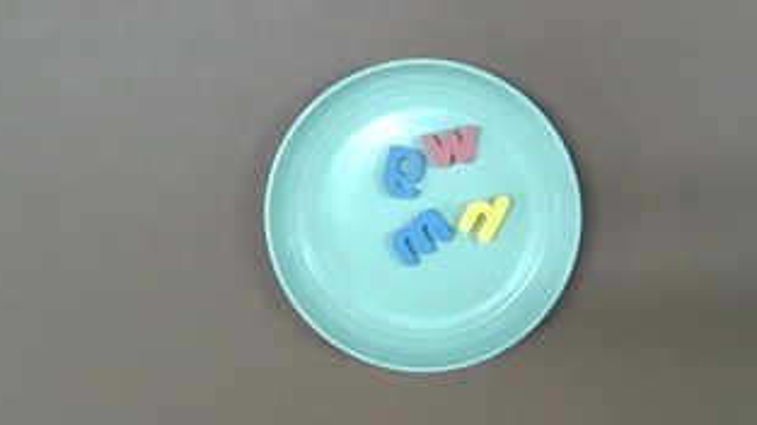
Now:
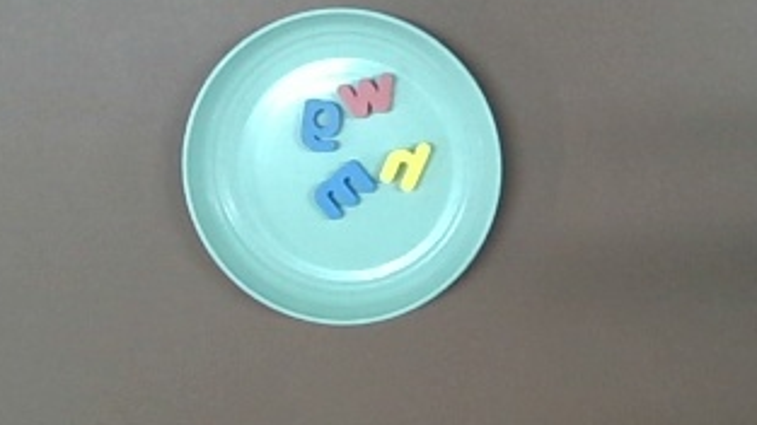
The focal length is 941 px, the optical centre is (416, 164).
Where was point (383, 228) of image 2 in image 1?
[457, 277]
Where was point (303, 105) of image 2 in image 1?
[387, 151]
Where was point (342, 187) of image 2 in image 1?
[419, 234]
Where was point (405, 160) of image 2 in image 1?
[483, 212]
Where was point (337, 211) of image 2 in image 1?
[413, 258]
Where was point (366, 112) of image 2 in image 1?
[448, 162]
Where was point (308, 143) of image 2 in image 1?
[388, 189]
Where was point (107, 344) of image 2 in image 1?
[173, 377]
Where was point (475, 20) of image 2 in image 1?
[560, 78]
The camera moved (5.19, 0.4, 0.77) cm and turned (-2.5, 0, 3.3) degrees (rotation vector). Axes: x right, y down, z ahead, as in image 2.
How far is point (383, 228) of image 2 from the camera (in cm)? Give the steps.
Same point in image 1: (457, 277)
Lens distortion: small
Corrected for the turn = (457, 277) rotated by (2.5, 0, -3.3) degrees = (462, 233)
Shift in x = 462 − 383 = 79 px
Pixels from centre = 462 − 416 = 46 px
Depth = (focal length × move right − pixels from centre × move ahead) ÷ shift = (941 × 5.19 − 46 × 0.77) ÷ 79 = (4883.79 − 35.42) ÷ 79 = 4848.37 ÷ 79 = 61.4 cm
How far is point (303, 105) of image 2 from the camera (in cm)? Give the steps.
Same point in image 1: (387, 151)
Lens distortion: small
Corrected for the turn = (387, 151) rotated by (2.5, 0, -3.3) degrees = (385, 112)
Shift in x = 385 − 303 = 82 px
Pixels from centre = 385 − 416 = -31 px
Depth = (focal length × move right − pixels from centre × move ahead) ÷ shift = (941 × 5.19 − (-31) × 0.77) ÷ 82 = (4883.79 − (-23.87)) ÷ 82 = 4907.66 ÷ 82 = 59.8 cm
